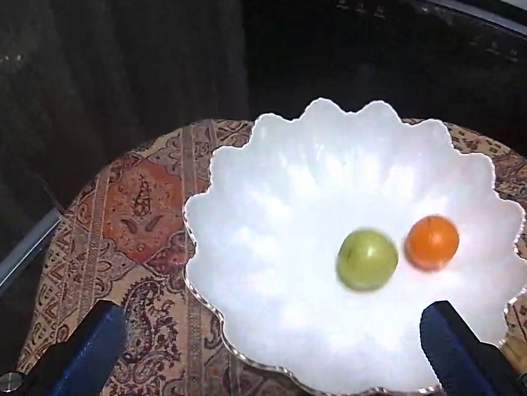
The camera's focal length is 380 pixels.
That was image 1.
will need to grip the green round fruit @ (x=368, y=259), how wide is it Around 1.9 inches
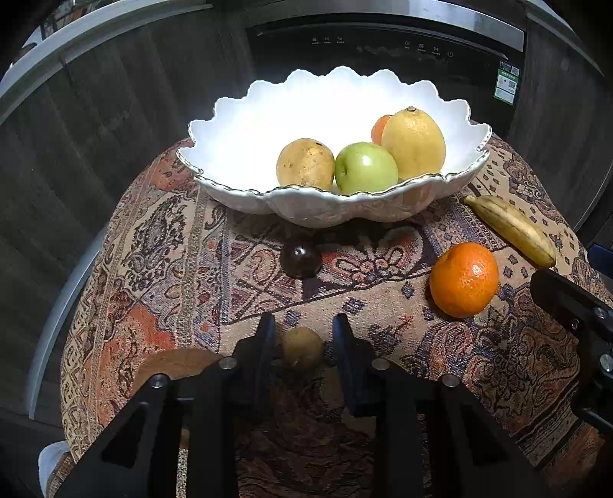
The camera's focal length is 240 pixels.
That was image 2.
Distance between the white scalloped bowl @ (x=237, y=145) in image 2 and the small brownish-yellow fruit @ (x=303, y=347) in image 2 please Around 8.4 inches
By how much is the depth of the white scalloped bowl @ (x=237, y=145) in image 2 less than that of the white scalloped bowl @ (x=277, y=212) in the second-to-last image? 5.1 inches
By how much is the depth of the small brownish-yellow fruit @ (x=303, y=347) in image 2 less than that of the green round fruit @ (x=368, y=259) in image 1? 6.9 inches
